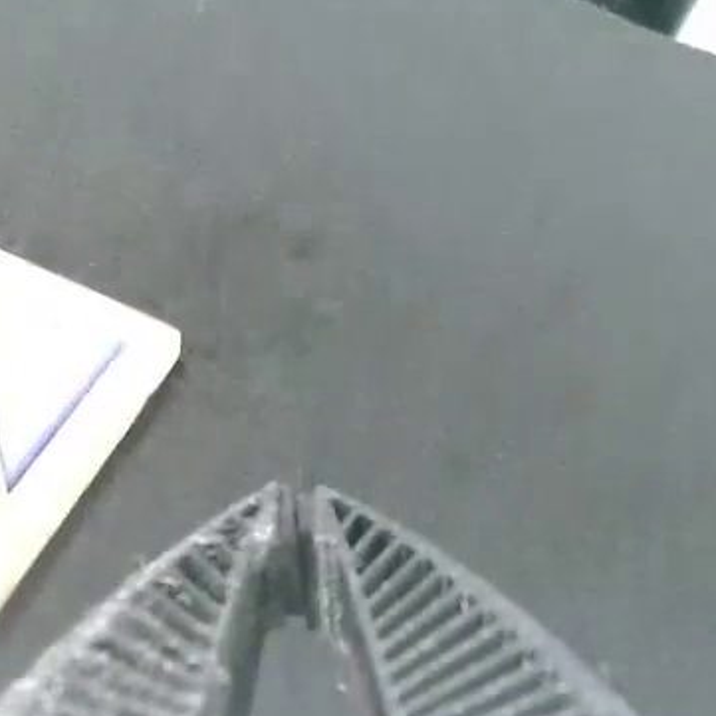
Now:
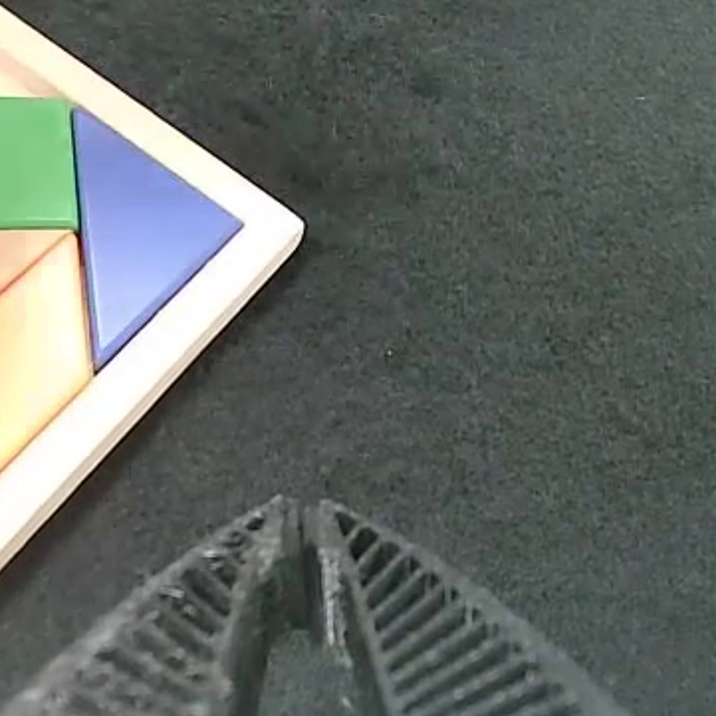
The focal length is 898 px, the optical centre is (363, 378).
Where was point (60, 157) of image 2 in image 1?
out of view
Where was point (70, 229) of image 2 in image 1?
out of view
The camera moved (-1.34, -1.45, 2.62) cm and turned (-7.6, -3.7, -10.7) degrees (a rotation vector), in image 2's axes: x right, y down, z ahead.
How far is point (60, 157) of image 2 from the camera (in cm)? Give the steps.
Same point in image 1: out of view, so can't triangulate
Depth by eye ≈ 20.2 cm
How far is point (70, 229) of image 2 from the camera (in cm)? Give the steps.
Same point in image 1: out of view, so can't triangulate
Depth by eye ≈ 19.4 cm
